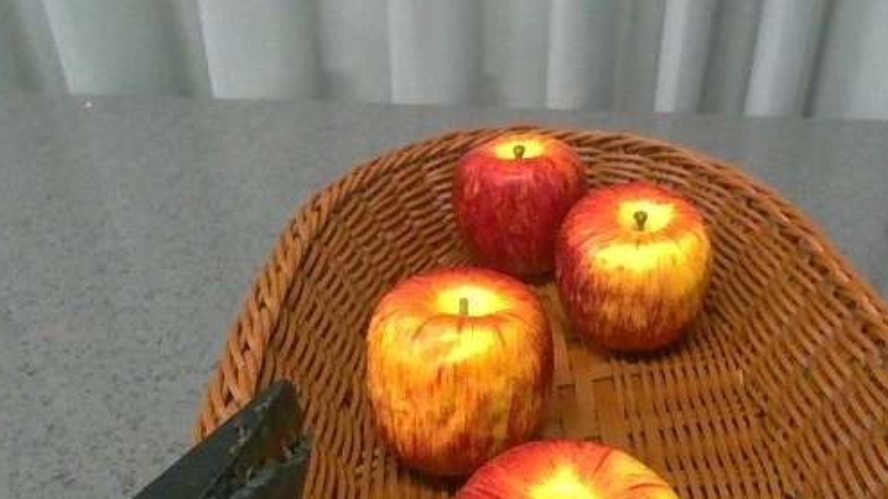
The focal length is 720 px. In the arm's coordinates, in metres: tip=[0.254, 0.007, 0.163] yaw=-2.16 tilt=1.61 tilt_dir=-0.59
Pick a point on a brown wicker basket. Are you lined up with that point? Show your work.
Brown wicker basket: pixel (311, 228)
Spot straight below the gripper: below the image
Offset right in the image ≈ -0.100 m
Offset up in the image ≈ 0.207 m
Image right, in the arm's axes = (cos(yaw), sin(yaw)) = (cos(-2.16), sin(-2.16)) = (-0.556, -0.831)
Image up, in the arm's axes = (-sin(yaw), cos(yaw)) = (0.831, -0.556)
Move = offset right * image right + offset up * image up = -0.100 * (-0.556, -0.831) + 0.207 * (0.831, -0.556) = (0.228, -0.032) m
New position = tip + move = (0.254, 0.007) + (0.228, -0.032) = (0.482, -0.025) m
Distance to move = sqrt(0.228^2 + (-0.032)^2) = 0.230 m
Lined up (within 0.02 m)? 0.230 >= 0.02, so no
